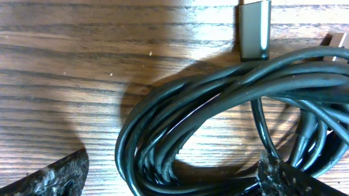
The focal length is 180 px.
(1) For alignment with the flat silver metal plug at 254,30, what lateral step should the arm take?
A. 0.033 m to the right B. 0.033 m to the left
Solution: A
